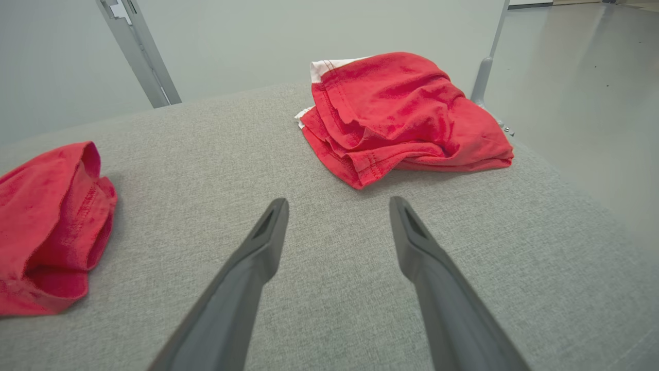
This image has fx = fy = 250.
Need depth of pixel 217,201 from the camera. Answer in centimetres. about 21.1 cm
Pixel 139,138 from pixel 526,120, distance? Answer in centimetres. about 136.0 cm
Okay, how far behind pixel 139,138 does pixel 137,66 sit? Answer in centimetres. about 29.3 cm
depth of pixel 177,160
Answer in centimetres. about 25.5 cm
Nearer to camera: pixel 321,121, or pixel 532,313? pixel 532,313
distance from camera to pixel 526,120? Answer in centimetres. about 107.8 cm
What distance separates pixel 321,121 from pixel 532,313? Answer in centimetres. about 23.2 cm
